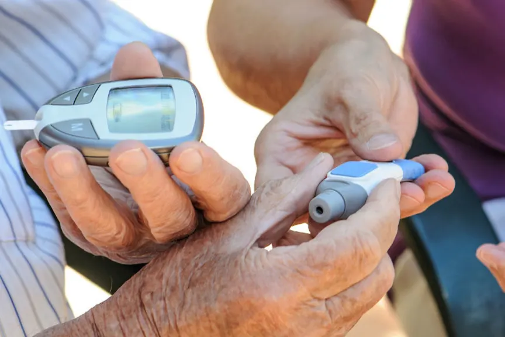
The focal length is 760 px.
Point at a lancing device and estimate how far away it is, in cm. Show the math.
Location: (356, 186)
Endpoints: (308, 208), (418, 162)
Size in the image = sqrt((418 - 308)**2 + (208 - 162)**2) = 119 px
Physical size ~ 6.6 cm
Distance from the camera = focal length * physical size / size in the image = 760 * 6.6 / 119 = 42.2 cm
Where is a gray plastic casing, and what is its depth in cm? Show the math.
Location: (106, 144)
Endpoints: (35, 134), (203, 110)
Size in the image = sqrt((203 - 35)**2 + (134 - 110)**2) = 170 px
Physical size ~ 8.8 cm
Distance from the camera = focal length * physical size / size in the image = 760 * 8.8 / 170 = 39.3 cm
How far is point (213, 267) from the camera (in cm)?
40.2
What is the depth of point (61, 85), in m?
0.61
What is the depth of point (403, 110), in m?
0.55
